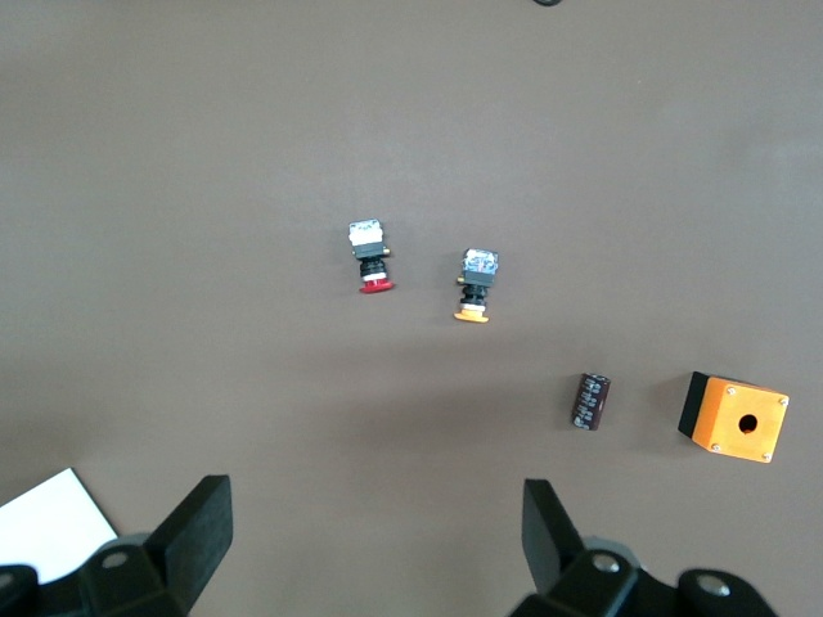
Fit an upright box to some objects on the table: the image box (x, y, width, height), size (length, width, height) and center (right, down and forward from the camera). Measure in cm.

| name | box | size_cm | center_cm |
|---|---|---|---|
| yellow push button switch | [678, 371, 110, 92] | [8.0, 7.5, 6.7] | [36.0, 11.8, 55.9] |
| black cylindrical capacitor | [572, 374, 39, 57] | [6.3, 2.8, 2.9] | [20.7, 10.7, 57.8] |

